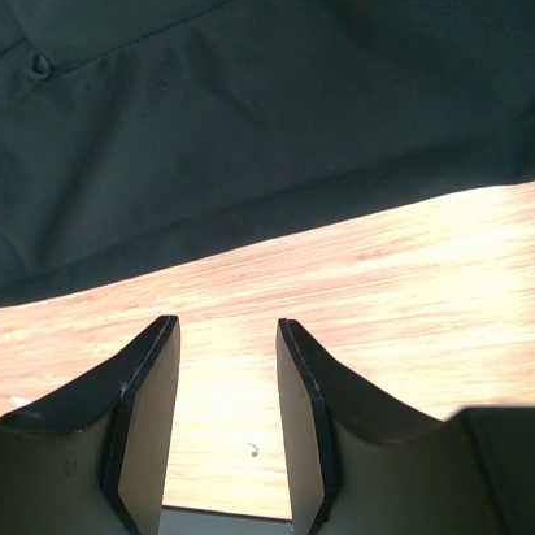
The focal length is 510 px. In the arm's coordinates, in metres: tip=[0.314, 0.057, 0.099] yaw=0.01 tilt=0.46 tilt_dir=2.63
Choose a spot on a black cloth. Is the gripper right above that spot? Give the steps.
Black cloth: at (207, 111)
Going straight down, the gripper lands at: (307, 197)
Offset right in the image ≈ -0.045 m
Offset up in the image ≈ 0.030 m
Image right, in the arm's axes = (cos(yaw), sin(yaw)) = (cos(0.01), sin(0.01)) = (1.000, 0.010)
Image up, in the arm's axes = (-sin(yaw), cos(yaw)) = (-0.010, 1.000)
Move = offset right × image right + offset up × image up = -0.045 × (1.000, 0.010) + 0.030 × (-0.010, 1.000) = (-0.045, 0.030) m
Goal = tip + move = (0.314, 0.057) + (-0.045, 0.030) = (0.269, 0.087) m
Length of the move = √((-0.045)² + 0.030²) = 0.054 m
Lined up (within 0.02 m)? 0.054 ≥ 0.02, so no
